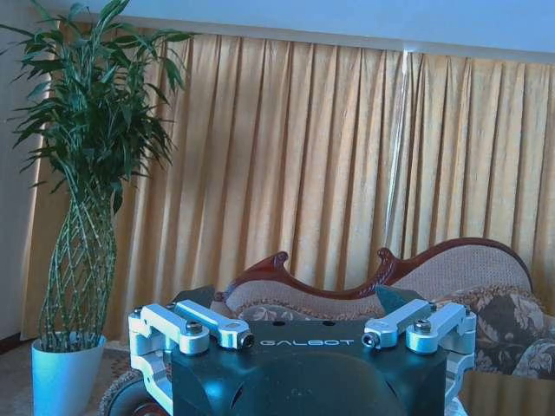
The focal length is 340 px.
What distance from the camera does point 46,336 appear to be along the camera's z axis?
1.683 metres

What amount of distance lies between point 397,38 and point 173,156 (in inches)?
66.49

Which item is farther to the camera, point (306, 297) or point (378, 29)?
point (378, 29)

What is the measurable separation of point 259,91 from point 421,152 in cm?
122.9

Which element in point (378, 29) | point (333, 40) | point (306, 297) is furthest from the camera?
point (333, 40)

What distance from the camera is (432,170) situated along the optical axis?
2415 mm

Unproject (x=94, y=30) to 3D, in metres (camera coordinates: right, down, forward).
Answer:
(-0.888, -0.880, 1.639)

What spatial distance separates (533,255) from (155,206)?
269.7cm

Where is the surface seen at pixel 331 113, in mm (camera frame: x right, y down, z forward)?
(376, -697, 2415)

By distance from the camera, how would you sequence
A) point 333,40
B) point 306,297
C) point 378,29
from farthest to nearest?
point 333,40 > point 378,29 > point 306,297

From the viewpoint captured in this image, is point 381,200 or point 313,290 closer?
point 313,290

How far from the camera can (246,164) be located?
2.431 m

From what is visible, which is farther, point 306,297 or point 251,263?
point 251,263

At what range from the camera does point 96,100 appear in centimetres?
164.4

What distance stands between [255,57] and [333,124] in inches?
29.04

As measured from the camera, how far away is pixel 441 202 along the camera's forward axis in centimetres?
241.7

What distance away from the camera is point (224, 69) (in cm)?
244.1

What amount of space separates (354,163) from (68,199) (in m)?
2.051

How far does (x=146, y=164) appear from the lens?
2433mm

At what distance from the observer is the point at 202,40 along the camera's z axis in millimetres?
2442

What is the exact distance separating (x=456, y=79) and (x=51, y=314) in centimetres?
292.1

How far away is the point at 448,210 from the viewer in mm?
2412

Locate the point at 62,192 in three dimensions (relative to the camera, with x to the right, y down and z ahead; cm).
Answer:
(-152.9, -13.9, 240.5)
